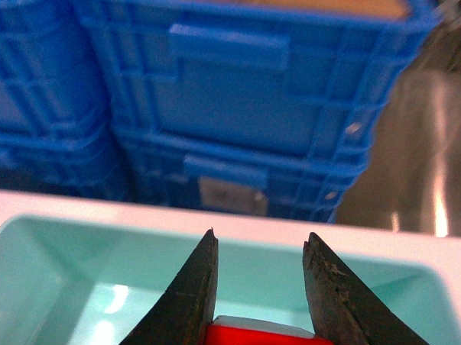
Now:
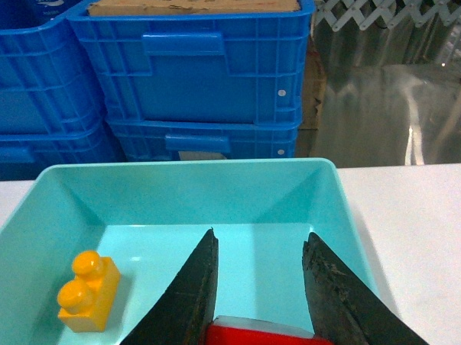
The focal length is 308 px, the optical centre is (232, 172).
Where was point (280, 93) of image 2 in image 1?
[351, 128]
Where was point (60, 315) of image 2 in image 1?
out of view
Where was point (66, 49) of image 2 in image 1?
[61, 32]
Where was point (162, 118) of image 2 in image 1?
[183, 134]
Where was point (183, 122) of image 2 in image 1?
[211, 143]
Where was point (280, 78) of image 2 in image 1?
[357, 112]
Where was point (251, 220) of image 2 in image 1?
[291, 309]
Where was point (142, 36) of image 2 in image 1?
[170, 29]
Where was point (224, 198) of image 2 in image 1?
[261, 284]
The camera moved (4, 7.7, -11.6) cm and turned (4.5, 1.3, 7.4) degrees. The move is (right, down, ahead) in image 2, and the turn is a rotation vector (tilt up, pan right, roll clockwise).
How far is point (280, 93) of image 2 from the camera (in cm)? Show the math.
In image 1: (351, 128)
Lens distortion: small
With the camera's turn undone = (351, 128) rotated by (-4.5, -1.3, -7.4) degrees = (337, 138)
Shift in x = 337 - 280 = 57 px
Pixels from centre = 337 - 232 = 105 px
Depth = (focal length × move right - pixels from centre × move ahead) / shift = (308 × 4 - 105 × (-11.6)) / 57 = (1232 - (-1218)) / 57 = 2450 / 57 = 43.0 cm
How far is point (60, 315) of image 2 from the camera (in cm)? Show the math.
In image 1: out of view, so can't triangulate
Depth ≈ 27.5 cm
